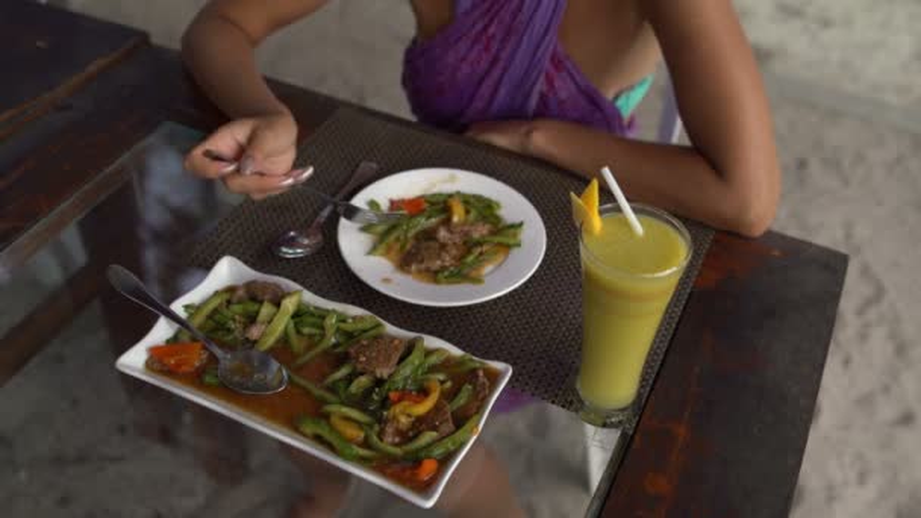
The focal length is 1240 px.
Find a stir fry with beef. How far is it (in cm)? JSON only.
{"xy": [341, 379], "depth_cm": 99.3}
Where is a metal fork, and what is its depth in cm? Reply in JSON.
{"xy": [335, 202], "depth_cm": 117.5}
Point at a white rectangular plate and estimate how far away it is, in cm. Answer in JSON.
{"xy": [273, 429], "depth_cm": 94.9}
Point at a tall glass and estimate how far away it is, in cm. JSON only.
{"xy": [624, 305], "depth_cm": 95.7}
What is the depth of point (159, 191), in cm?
119.6
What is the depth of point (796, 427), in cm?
100.0
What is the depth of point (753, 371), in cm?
104.4
